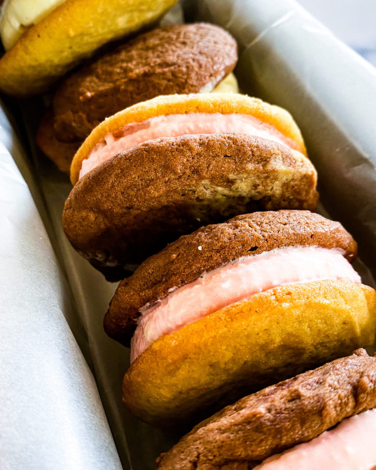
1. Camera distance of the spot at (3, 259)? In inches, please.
7.1 inches
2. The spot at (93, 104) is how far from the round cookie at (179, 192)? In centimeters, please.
7.1 centimeters
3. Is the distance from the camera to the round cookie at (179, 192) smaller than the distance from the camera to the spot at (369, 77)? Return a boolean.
True
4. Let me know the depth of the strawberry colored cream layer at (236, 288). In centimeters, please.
16.6 centimeters
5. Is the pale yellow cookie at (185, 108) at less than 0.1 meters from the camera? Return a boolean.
False
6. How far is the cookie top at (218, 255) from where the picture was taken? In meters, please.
0.168 meters
